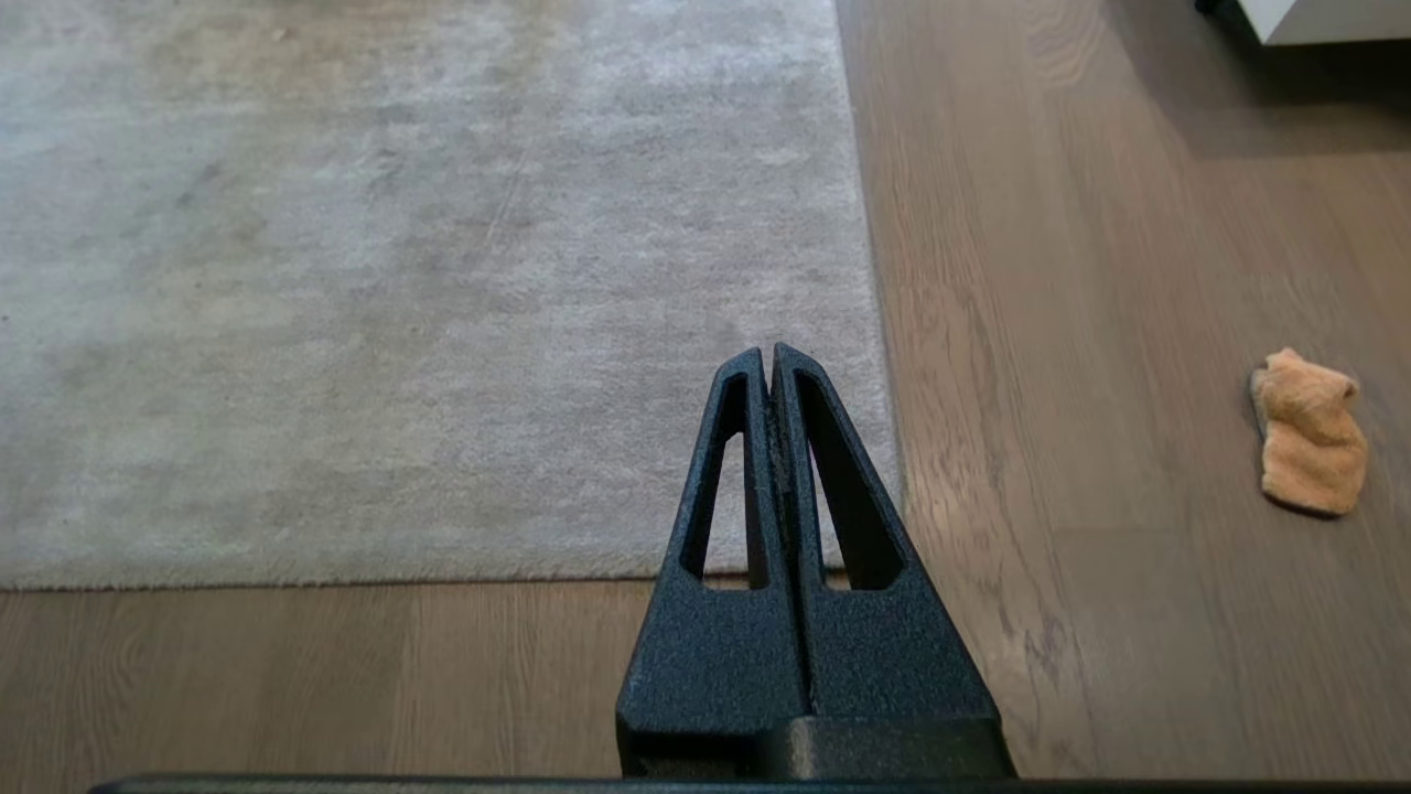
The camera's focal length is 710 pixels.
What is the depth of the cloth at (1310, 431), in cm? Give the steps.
True span ≈ 15.6 cm
Opposite edges: (1303, 358), (1319, 512)
Span in the image = √((1319 − 1303)² + (512 − 358)²) = 155 px
Depth = focal length × true span / span in the image = 710 × 15.6 / 155 = 71.5 cm
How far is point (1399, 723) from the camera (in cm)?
61.5
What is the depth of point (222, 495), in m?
0.750
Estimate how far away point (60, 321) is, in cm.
85.2
